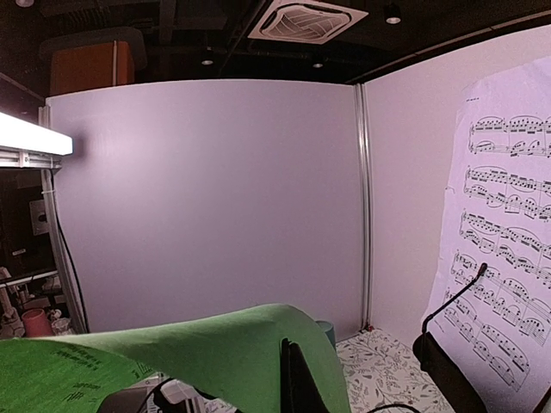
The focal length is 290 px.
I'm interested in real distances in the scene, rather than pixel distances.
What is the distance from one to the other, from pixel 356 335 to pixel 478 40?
3384 millimetres

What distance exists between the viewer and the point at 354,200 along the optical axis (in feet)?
3.403

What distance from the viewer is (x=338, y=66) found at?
3.844 meters

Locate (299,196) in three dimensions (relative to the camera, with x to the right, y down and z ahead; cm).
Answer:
(7.1, -2.6, 95.3)

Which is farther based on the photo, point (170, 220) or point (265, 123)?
point (265, 123)

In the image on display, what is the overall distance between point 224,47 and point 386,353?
3.532 m

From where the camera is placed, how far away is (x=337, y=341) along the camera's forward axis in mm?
1071

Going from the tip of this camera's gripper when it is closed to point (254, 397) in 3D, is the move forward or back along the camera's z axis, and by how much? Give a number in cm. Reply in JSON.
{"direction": "back", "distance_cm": 3.3}

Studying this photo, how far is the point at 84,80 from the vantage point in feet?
6.794

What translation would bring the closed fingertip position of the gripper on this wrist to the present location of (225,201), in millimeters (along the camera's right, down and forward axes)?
(-156, -61, 771)

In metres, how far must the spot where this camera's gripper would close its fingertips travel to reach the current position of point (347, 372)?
0.895

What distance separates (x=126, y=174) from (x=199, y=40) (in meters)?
2.986

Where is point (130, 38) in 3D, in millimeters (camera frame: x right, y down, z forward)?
(-1364, -1545, 2190)

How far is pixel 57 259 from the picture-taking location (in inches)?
26.37

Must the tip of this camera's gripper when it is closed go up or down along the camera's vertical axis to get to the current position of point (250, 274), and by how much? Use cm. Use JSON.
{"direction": "down", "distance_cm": 17.0}

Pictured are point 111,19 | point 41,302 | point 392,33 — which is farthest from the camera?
point 392,33

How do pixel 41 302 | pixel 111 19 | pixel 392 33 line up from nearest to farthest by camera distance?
1. pixel 41 302
2. pixel 111 19
3. pixel 392 33

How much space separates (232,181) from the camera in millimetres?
868

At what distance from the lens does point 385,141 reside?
0.920 meters

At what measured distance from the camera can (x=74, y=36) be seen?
6.257ft

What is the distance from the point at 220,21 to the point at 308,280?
2.940 metres

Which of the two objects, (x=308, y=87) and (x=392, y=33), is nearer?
(x=308, y=87)

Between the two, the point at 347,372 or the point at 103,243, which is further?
the point at 347,372

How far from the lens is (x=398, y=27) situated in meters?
2.896

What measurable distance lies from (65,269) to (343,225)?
0.928 meters

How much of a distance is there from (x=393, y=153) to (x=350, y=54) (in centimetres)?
342.8

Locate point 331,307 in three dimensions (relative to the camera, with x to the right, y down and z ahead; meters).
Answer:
(0.208, 0.392, 1.058)
